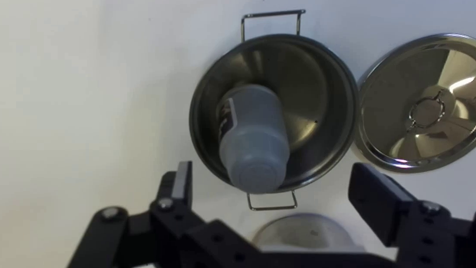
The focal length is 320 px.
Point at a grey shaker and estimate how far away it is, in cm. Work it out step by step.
Location: (256, 131)
Edge pixels: (218, 140), (287, 138)
Apparent size = sqrt((287 - 218)**2 + (140 - 138)**2) = 69 px
Physical size ~ 3.9 cm
Distance = focal length * physical size / apparent size = 320 * 3.9 / 69 = 18.1 cm
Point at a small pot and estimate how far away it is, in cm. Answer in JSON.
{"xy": [297, 70], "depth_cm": 19.8}
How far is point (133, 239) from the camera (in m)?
0.109
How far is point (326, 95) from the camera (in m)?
0.202
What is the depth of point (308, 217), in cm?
26.0
